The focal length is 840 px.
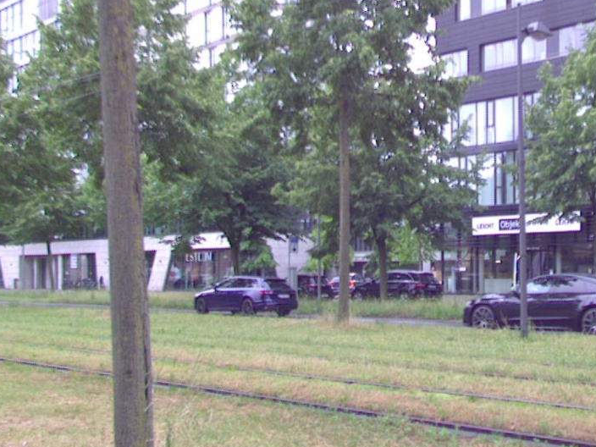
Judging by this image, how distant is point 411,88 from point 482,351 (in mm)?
8946

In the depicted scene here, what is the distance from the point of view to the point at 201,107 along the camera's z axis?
87.1 ft

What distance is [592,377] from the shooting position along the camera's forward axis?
33.7 feet

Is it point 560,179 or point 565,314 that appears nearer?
point 565,314

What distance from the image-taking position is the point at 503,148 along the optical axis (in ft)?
152

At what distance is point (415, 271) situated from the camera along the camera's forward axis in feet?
203

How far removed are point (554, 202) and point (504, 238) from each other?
61.0 feet

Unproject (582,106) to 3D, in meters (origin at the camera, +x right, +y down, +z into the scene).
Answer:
(9.63, -3.86, 27.70)

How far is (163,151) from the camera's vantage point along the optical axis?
2651 centimetres

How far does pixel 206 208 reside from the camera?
4417cm

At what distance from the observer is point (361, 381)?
10.6m

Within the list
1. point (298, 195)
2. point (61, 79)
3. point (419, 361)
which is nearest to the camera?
point (419, 361)

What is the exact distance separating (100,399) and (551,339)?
962 centimetres

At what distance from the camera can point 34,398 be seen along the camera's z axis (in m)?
9.94

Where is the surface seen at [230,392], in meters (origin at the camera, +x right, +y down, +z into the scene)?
(-0.74, 1.88, 9.83)

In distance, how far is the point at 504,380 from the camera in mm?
10128

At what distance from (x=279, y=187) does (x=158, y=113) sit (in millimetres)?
13305

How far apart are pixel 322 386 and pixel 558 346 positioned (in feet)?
21.8

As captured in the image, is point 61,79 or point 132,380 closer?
point 132,380

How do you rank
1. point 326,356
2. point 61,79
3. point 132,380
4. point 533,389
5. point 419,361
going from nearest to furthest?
point 533,389 → point 132,380 → point 419,361 → point 326,356 → point 61,79

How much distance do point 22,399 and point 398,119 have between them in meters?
14.8

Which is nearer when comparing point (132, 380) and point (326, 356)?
point (132, 380)

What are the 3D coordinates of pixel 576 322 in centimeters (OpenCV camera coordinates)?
(591, 205, 1730)
